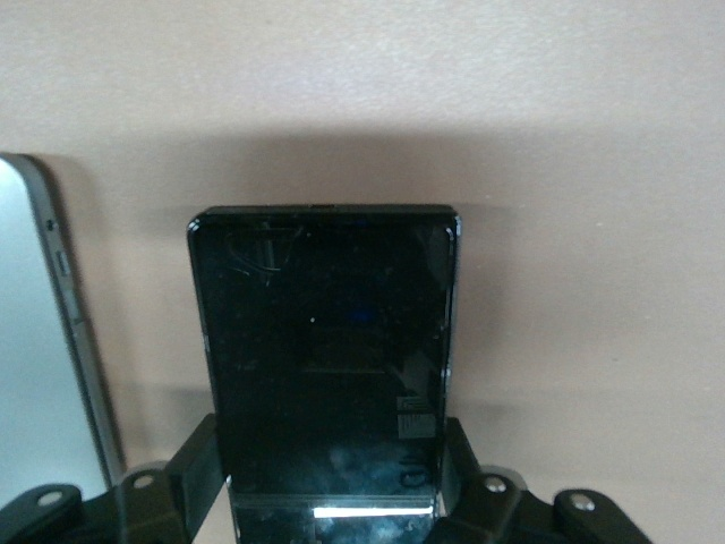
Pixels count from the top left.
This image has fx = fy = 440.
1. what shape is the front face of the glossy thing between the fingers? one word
Rectangular
2. From the surface at (266, 111), how far is the phone at (330, 339)?
approx. 6.6 cm
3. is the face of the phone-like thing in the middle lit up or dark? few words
Dark, with only reflections showing
4. Camera-to-phone at (330, 339) range?
approx. 12.3 cm
5. How far back from the lens is the surface at (187, 275)?
approx. 14.1 cm
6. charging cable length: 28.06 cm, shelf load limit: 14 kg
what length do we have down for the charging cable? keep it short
28.06 cm
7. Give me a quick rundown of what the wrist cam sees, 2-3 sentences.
A glossy black phone-like slab sits between two black gripper fingers, with reflections on its surface. Part of a silver device with a dark edge is visible at the left. The background is a plain beige surface with soft shadows.
